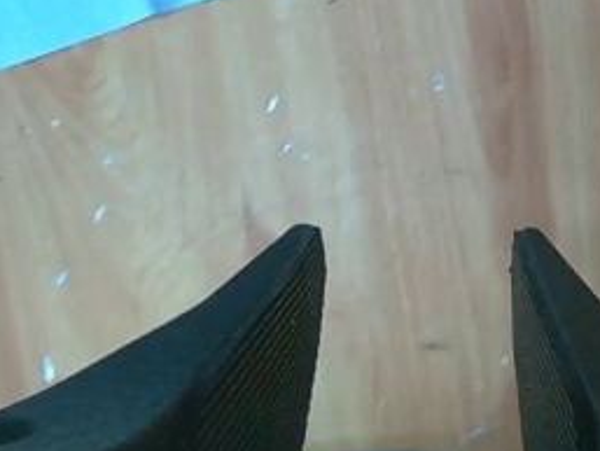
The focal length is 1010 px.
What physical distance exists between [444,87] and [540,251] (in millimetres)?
100

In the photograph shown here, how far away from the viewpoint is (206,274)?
0.259 metres

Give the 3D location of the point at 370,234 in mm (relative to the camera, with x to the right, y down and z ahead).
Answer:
(18, 2, 243)

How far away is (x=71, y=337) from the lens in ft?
0.904

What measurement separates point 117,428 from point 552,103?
0.530 ft

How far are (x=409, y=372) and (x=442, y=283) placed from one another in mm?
25

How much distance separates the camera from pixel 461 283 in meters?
0.240

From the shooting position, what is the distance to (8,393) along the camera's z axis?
286 millimetres

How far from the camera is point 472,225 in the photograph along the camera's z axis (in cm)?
23.5

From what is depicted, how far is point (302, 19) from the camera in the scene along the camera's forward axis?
23.2 centimetres

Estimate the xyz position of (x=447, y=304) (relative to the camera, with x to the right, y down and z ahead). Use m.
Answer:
(0.036, 0.019, 0.242)

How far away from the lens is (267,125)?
0.242m

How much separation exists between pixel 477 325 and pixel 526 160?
0.141ft

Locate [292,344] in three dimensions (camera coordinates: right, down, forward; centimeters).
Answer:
(0.0, 1.4, 12.4)

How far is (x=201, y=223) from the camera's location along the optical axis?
0.255m

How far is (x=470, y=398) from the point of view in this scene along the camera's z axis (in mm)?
248

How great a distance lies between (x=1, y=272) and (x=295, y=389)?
16.9cm
